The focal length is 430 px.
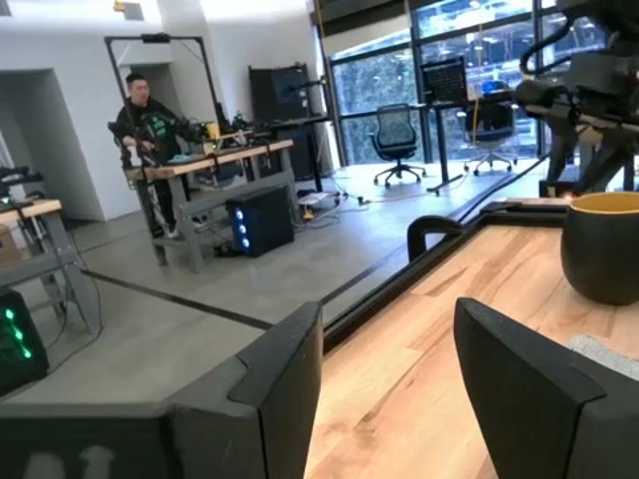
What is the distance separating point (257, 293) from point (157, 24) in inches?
149.85

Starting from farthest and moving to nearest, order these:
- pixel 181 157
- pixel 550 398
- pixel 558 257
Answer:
pixel 181 157 → pixel 558 257 → pixel 550 398

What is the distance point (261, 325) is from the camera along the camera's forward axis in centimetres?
216.4

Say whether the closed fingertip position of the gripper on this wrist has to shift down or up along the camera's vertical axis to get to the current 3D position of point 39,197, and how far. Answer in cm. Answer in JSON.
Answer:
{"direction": "up", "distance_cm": 23.8}

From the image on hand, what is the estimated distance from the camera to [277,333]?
86 mm

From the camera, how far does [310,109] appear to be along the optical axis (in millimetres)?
4089

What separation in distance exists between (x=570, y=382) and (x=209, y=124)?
3398 millimetres

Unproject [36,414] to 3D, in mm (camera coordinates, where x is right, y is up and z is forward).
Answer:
(-23, -15, 37)

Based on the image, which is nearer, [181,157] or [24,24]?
[181,157]

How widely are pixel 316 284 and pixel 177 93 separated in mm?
2497

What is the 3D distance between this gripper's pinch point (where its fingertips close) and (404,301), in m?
0.453

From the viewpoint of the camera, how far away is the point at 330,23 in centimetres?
495.1

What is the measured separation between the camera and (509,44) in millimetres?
3965

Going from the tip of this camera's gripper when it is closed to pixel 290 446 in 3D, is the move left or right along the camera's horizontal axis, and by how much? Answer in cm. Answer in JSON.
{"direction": "left", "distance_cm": 2.2}

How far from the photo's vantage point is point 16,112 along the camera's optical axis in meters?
4.706

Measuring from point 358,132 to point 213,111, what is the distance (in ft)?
6.096

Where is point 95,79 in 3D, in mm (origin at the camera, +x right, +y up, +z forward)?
(-2258, 1621, 4488)

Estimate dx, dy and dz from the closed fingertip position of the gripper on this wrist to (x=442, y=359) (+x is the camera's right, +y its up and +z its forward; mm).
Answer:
(104, -98, 306)

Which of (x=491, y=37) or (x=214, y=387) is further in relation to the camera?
(x=491, y=37)

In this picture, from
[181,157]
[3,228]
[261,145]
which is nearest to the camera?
[3,228]

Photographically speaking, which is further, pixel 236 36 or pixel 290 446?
pixel 236 36

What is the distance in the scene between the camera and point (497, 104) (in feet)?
11.885

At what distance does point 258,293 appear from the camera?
2.545 m

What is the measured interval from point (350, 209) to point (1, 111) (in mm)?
3884

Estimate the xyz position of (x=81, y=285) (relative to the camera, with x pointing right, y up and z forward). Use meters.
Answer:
(-1.269, -0.247, 2.378)

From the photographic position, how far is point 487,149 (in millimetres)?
4004

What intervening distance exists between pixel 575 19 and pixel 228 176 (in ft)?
10.766
